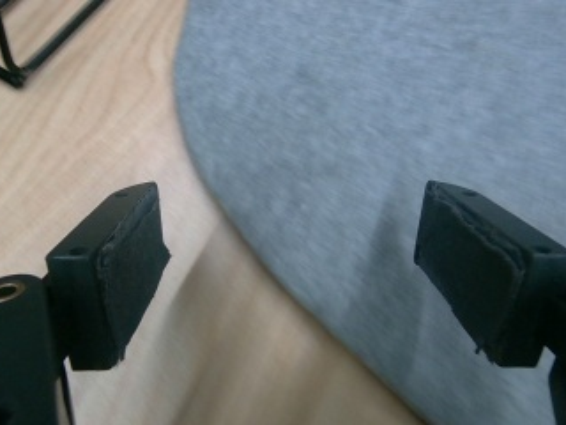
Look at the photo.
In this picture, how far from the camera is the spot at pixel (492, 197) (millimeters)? around 127 mm
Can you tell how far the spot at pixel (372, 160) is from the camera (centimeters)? around 13.2 cm
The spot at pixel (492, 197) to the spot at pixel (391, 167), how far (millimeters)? around 33 mm
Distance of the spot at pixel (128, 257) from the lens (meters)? around 0.077 m
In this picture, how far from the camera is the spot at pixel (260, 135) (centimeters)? around 13.5 cm
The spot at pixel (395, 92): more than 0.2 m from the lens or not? no
